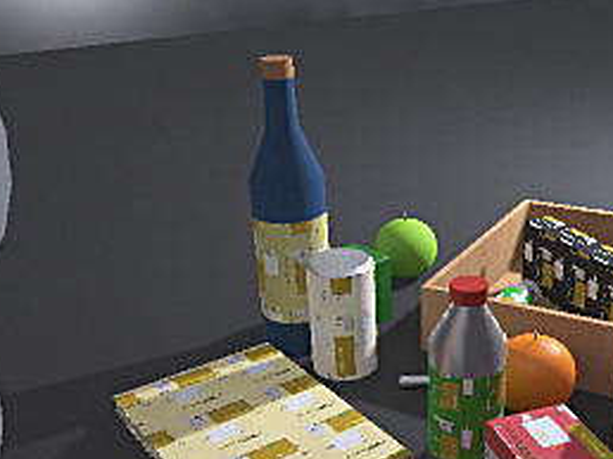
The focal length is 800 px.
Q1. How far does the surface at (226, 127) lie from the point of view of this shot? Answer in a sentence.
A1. The surface at (226, 127) lies at roughly 1827 mm from the camera.

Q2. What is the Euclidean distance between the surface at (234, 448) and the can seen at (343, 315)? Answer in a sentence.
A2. The straight-line distance between the surface at (234, 448) and the can seen at (343, 315) is 166 mm.

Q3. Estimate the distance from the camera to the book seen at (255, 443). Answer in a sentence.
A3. The scene depth at the book seen at (255, 443) is 677 mm.

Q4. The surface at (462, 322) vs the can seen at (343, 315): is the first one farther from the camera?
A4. Nope.

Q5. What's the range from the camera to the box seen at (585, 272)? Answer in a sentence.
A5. The distance between the lens and the box seen at (585, 272) is 842 mm.

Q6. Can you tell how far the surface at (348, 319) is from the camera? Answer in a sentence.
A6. Along the camera's viewing axis, the surface at (348, 319) is 760 mm out.

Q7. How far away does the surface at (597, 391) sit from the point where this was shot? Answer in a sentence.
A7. The camera sees the surface at (597, 391) at a depth of 733 mm.

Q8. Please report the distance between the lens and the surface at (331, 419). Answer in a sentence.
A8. The range from the camera to the surface at (331, 419) is 701 mm.

